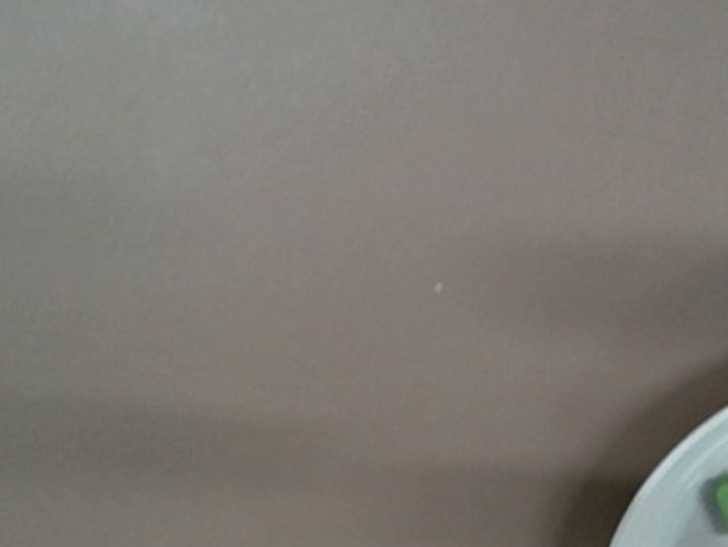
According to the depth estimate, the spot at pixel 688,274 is twenty-seven centimetres from the camera.
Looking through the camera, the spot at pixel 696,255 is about twenty-seven centimetres away.
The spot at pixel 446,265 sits twenty-nine centimetres from the camera.
